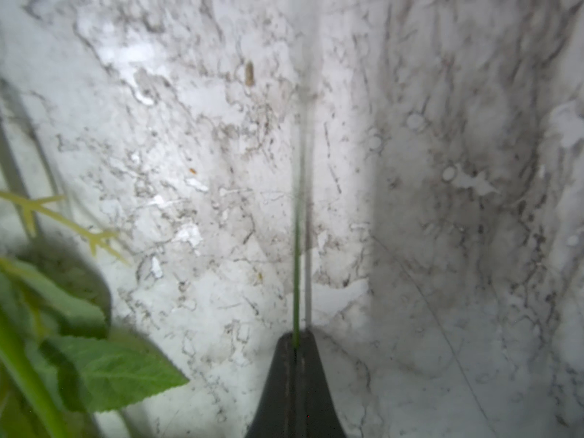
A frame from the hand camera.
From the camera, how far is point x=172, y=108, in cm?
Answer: The camera is 7.0 centimetres from point x=172, y=108.
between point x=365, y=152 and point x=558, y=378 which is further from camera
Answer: It would be point x=558, y=378.
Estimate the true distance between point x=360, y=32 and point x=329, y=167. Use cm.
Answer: Close to 3.4 centimetres.
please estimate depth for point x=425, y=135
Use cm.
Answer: About 7.3 centimetres from the camera.
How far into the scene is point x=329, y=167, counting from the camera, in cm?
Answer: I'd say 7.5 centimetres.
